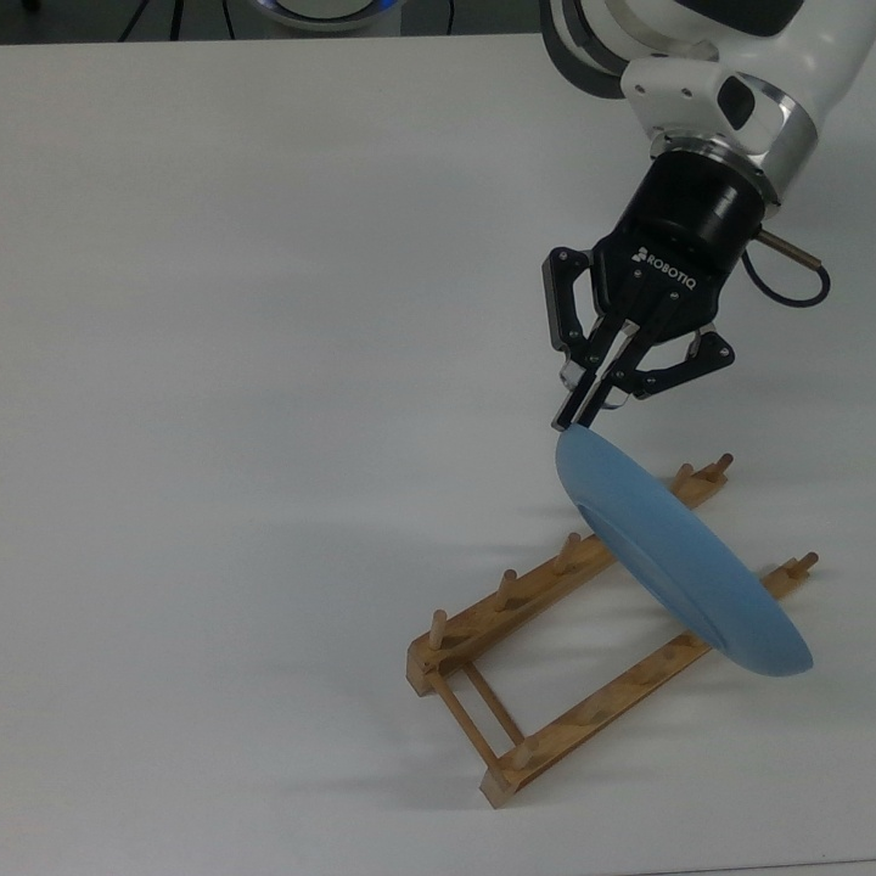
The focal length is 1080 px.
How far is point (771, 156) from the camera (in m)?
0.637
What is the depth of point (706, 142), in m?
0.642
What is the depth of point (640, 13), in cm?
65.1
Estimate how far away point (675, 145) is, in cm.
66.2
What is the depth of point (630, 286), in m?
0.642
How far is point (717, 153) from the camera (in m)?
0.646
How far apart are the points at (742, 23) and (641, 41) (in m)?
0.067
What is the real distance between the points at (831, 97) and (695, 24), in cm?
10.0
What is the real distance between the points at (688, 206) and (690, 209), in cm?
0.3
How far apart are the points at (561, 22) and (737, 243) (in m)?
0.207
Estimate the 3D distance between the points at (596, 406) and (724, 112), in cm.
18.0
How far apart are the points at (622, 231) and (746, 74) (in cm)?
11.5
